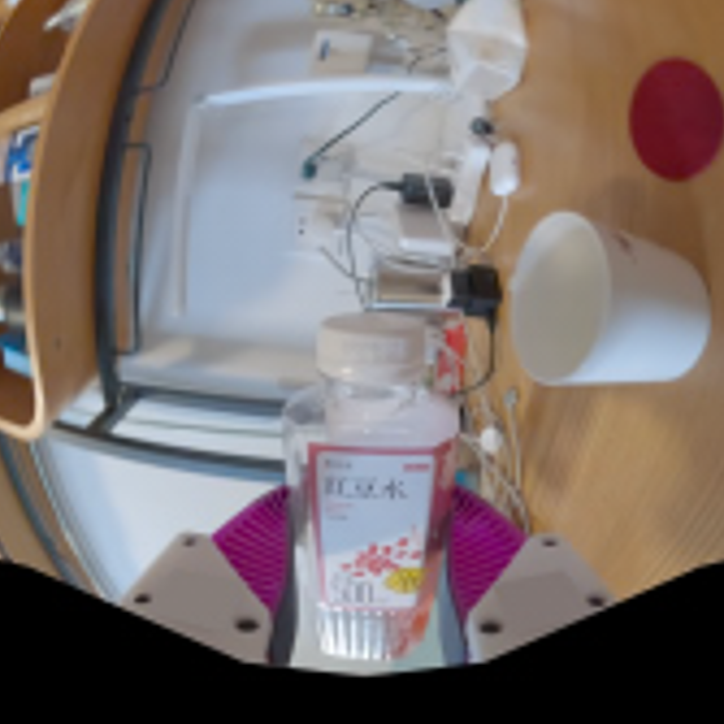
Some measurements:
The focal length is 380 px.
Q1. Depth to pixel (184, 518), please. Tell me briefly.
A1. Approximately 0.784m.

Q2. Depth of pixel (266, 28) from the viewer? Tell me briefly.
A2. 0.438m or so.

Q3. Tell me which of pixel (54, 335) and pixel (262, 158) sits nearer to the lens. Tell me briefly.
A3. Pixel (54, 335).

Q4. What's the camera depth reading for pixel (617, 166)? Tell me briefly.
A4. 0.174m from the camera.

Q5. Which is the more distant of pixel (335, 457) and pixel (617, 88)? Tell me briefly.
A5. Pixel (617, 88), by depth.

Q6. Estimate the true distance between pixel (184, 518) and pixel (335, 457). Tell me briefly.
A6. Around 0.869m.

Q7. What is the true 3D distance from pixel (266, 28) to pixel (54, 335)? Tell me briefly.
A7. Around 0.607m, point to point.

